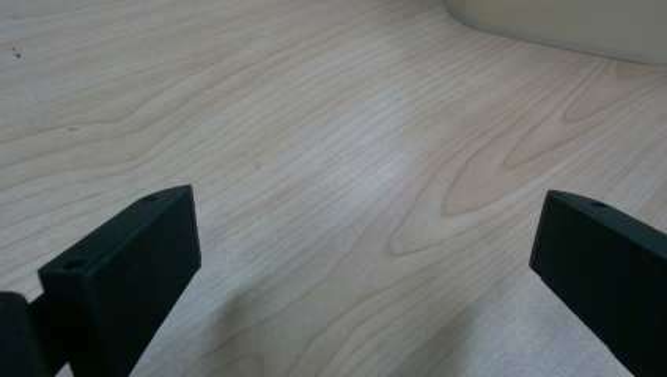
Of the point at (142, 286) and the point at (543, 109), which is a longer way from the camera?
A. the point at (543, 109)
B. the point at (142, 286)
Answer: A
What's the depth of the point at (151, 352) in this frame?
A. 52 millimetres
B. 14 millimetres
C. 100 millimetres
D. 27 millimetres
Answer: C
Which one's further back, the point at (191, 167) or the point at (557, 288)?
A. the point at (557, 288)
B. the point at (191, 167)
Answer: B
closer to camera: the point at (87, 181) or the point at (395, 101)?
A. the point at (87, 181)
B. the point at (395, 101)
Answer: A
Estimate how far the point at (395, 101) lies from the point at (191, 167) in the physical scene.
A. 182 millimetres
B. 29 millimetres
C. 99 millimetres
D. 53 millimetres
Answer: C
